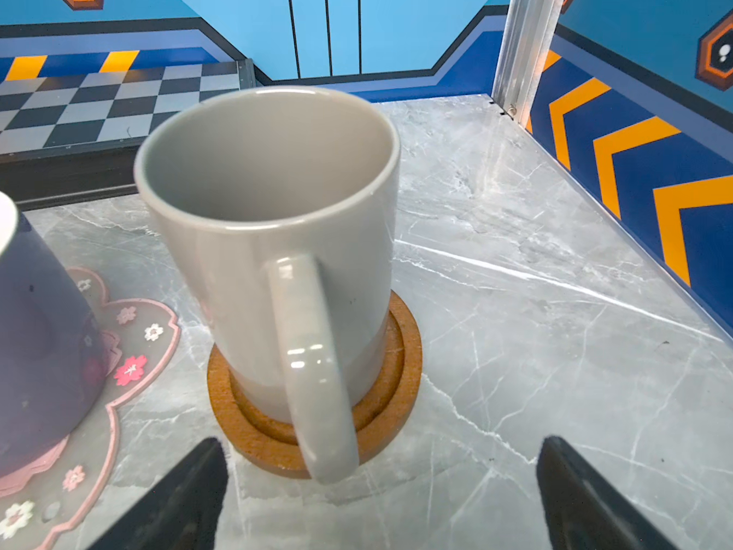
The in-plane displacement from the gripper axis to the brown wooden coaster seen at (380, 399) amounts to 0.1 in to the right and 2.1 in down.
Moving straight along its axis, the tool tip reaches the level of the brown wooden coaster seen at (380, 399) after 2.6 in.
